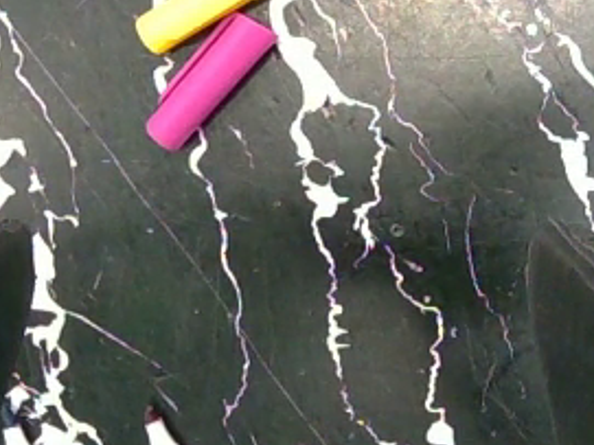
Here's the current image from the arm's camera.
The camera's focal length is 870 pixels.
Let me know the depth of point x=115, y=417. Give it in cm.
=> 25.2 cm
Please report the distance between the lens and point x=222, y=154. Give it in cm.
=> 23.2 cm
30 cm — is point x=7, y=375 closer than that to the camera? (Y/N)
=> Y
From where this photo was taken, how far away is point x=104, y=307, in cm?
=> 24.7 cm
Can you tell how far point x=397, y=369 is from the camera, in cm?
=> 23.2 cm
